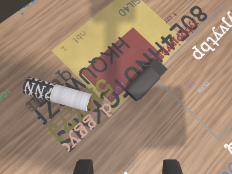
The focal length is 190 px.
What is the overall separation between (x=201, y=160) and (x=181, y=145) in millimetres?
25

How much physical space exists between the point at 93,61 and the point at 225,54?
161mm

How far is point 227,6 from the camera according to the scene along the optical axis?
24.0 centimetres

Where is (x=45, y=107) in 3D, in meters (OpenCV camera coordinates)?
(-0.073, 0.022, 0.200)

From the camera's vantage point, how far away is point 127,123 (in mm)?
199

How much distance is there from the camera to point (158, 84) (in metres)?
0.211

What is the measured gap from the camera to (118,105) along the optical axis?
0.667ft

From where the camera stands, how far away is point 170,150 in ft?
0.637

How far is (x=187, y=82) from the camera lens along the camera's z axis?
0.213 m

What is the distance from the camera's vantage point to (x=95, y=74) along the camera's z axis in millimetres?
211

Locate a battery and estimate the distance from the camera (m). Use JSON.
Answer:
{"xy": [57, 93], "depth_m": 0.185}

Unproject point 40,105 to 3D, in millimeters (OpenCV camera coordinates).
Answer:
(-78, 19, 200)

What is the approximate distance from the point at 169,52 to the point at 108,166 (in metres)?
0.144

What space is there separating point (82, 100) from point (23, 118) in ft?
0.215

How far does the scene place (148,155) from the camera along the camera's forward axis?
0.630 feet

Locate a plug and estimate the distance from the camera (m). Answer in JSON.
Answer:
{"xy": [145, 80], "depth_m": 0.196}
